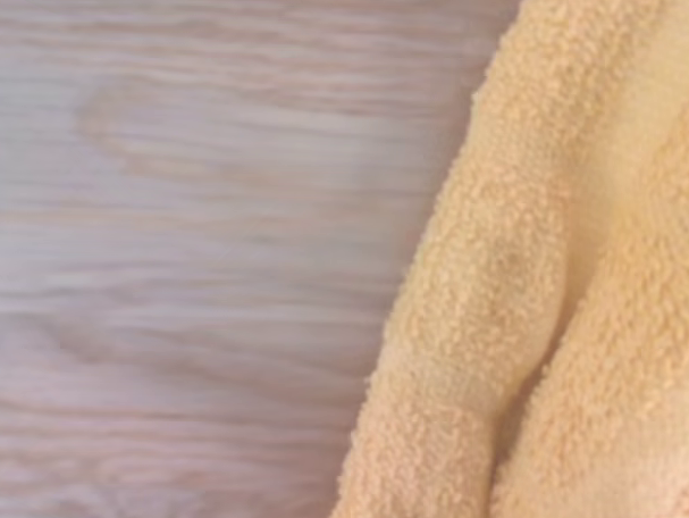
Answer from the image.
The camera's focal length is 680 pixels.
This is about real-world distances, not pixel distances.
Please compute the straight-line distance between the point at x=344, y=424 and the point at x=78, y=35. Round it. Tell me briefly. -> Roughly 0.11 meters.
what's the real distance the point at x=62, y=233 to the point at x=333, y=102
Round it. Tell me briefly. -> That's roughly 0.07 meters.
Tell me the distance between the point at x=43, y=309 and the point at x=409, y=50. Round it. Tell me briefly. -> Somewhere around 0.11 meters.
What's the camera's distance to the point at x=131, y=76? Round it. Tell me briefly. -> That's 0.16 meters.
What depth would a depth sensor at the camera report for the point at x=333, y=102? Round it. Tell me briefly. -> It's about 0.17 meters away.
